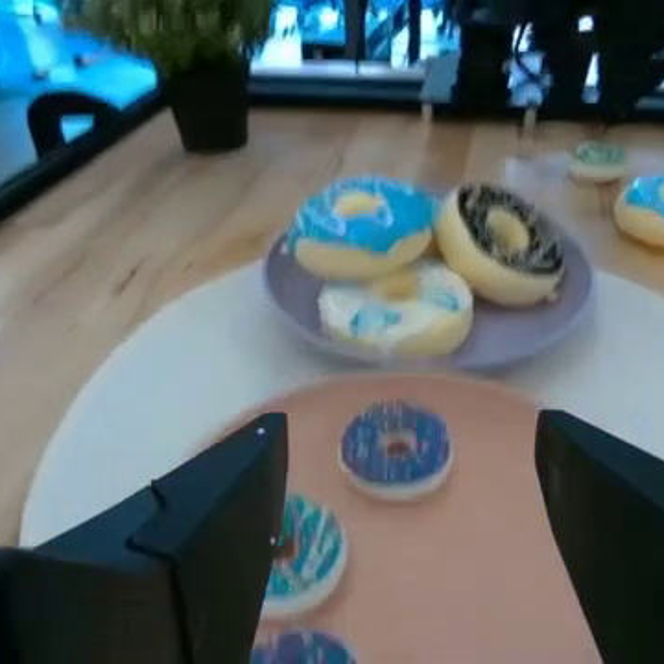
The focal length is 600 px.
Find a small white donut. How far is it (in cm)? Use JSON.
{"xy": [401, 314], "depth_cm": 30.7}
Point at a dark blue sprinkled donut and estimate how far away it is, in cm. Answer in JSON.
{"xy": [397, 449], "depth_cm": 25.3}
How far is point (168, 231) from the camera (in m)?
0.46
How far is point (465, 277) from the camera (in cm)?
33.5
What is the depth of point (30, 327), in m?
0.36
